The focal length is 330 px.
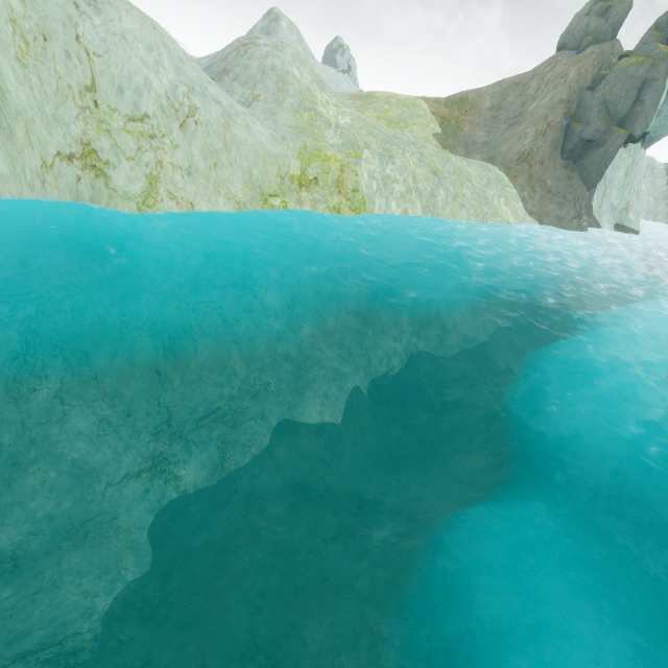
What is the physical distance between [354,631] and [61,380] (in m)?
12.9

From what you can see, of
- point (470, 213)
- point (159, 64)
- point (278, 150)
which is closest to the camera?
point (159, 64)

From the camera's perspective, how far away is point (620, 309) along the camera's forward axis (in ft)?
75.0

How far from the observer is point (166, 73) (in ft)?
53.0

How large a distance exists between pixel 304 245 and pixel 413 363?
33.6ft

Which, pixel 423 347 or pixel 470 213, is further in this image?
pixel 470 213

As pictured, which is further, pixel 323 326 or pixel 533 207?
pixel 533 207

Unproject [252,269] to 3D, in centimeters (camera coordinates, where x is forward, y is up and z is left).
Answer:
(1684, 324, 413)

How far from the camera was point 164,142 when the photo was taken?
1647 centimetres

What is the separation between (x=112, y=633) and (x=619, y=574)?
13.3 metres

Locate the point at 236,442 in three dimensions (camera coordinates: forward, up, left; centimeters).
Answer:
(1353, -438, 395)

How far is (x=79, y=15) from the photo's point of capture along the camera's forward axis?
14.1 meters

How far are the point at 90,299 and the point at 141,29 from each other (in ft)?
42.9

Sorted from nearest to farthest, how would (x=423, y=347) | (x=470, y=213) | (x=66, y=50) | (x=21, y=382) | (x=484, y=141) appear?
(x=21, y=382), (x=66, y=50), (x=423, y=347), (x=470, y=213), (x=484, y=141)

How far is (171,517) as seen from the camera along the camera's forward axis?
13.0 metres

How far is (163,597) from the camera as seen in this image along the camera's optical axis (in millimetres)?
10750

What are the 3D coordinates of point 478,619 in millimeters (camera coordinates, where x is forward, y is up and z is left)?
(7867, -6724, -3405)

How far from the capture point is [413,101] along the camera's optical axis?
36.2 m

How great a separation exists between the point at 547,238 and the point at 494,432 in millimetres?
23662

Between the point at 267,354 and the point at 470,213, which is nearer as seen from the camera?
the point at 267,354

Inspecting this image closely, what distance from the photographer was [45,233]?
15.0 meters

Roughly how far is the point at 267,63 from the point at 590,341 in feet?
87.7

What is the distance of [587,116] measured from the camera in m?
30.8
